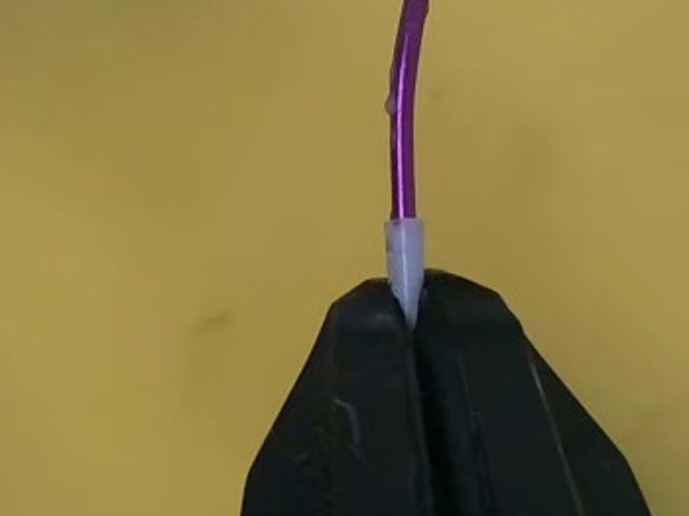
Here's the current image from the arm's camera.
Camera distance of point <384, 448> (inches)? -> 2.6 in
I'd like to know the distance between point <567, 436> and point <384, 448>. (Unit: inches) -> 0.7 in
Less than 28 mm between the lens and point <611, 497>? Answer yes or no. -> No
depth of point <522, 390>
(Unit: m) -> 0.073 m
